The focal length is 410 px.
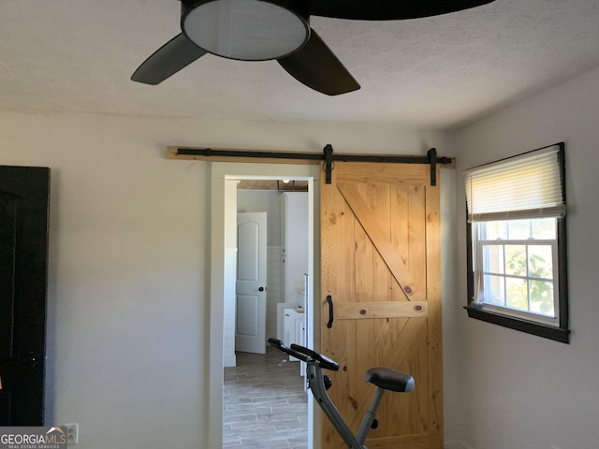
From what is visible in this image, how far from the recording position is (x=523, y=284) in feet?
8.39

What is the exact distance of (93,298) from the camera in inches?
107

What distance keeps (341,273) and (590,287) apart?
1477 millimetres

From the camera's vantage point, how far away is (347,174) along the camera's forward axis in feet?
9.86

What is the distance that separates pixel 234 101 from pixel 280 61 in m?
1.21

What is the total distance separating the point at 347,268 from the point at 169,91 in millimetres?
1673

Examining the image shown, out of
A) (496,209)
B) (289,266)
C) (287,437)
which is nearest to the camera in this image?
(496,209)

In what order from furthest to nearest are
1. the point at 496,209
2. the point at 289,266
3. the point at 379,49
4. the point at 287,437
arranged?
the point at 289,266 → the point at 287,437 → the point at 496,209 → the point at 379,49

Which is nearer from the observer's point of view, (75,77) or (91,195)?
(75,77)

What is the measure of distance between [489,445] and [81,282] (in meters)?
2.96

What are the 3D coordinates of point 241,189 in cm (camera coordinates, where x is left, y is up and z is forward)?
(90, 55, 639)

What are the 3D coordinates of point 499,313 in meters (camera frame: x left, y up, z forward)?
(-1.32, -0.59, 2.70)

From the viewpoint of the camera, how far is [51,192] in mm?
2689

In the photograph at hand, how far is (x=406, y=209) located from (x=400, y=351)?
1057mm

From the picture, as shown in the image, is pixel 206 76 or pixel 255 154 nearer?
pixel 206 76

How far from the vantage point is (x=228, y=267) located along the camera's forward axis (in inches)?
212

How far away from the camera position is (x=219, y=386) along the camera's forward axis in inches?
111

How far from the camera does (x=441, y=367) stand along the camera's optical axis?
3.09 m

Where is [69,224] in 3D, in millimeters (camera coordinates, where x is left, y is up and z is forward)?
(1519, -3, 2705)

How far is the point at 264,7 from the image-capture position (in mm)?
1005

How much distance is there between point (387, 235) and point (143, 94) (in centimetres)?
190

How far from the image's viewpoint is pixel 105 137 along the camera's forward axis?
9.07ft
